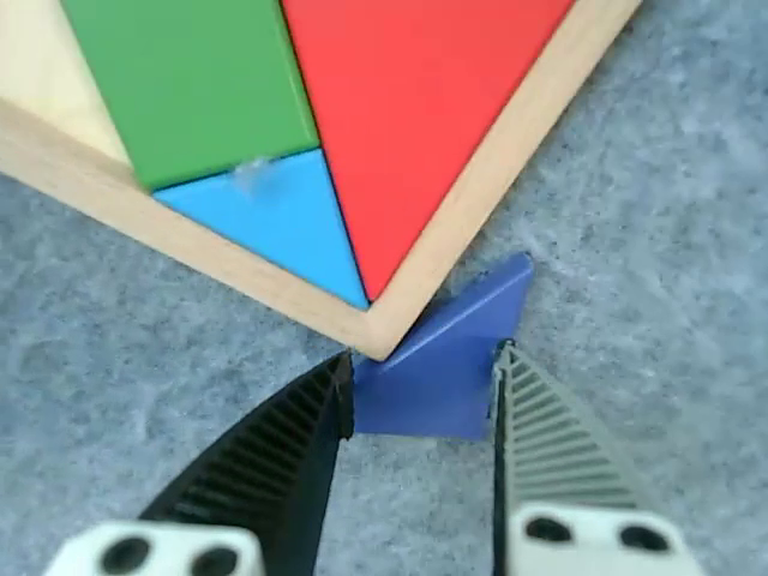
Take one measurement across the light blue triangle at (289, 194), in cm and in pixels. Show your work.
Physical size ~ 2.4 cm
Opposite edges: (258, 254), (313, 150)
Size in the image = sqrt((313 - 258)**2 + (254 - 150)**2) = 118 px
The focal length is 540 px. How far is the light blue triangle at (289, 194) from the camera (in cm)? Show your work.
Depth = focal length * physical size / size in the image = 540 * 2.4 / 118 = 11.0 cm
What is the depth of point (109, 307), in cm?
12.5
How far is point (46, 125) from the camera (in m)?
0.103
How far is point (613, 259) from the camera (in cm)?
11.8
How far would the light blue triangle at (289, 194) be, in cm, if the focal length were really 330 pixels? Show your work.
Depth = focal length * physical size / size in the image = 330 * 2.4 / 118 = 6.7 cm
